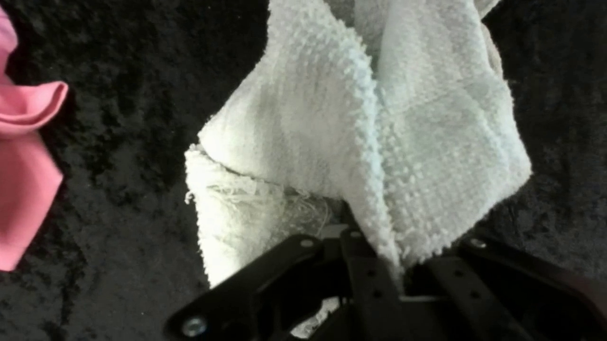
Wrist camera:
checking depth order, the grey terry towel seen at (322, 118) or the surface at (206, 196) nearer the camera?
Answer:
The grey terry towel seen at (322, 118).
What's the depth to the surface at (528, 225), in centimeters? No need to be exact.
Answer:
Around 20 centimeters.
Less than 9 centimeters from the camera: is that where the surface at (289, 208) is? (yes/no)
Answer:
No.
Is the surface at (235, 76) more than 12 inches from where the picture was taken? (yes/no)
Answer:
No.
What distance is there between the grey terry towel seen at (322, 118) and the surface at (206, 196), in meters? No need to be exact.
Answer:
Around 0.07 meters.
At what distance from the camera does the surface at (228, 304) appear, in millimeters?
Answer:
Around 91 millimeters.
